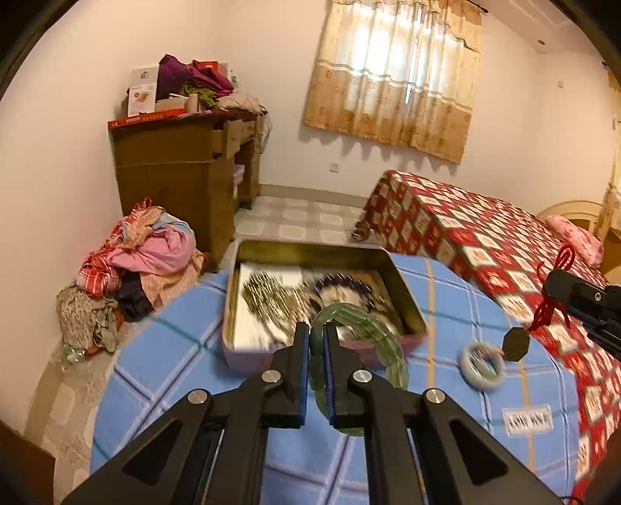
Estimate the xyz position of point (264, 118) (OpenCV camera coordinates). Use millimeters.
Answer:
(-389, -1208, 1631)

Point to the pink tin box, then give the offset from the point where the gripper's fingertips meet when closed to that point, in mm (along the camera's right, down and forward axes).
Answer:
(248,352), offset (-50, 32, 46)

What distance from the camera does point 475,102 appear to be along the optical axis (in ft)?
4.73

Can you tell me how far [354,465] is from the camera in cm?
14.3

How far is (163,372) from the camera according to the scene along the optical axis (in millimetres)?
176

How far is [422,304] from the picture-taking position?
30.8 cm

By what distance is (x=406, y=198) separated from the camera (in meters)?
0.93

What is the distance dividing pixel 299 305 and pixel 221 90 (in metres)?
1.42

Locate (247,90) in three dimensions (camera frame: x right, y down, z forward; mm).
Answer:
(-544, -1486, 1546)

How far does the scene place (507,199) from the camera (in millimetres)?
1970

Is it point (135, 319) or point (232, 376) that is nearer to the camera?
point (232, 376)

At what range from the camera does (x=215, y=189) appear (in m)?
1.01

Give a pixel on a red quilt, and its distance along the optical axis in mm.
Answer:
(485, 233), 626 mm

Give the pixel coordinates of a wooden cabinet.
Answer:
(183,171)

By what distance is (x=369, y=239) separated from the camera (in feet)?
5.37

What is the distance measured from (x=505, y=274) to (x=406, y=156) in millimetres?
1834

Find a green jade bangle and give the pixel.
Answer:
(373,330)

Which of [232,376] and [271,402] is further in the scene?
[232,376]

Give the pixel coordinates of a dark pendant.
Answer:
[515,344]

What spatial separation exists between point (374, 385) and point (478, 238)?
704mm

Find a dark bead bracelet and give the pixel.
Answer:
(342, 282)

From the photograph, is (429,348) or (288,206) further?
(288,206)

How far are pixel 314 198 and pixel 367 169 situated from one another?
56.0cm
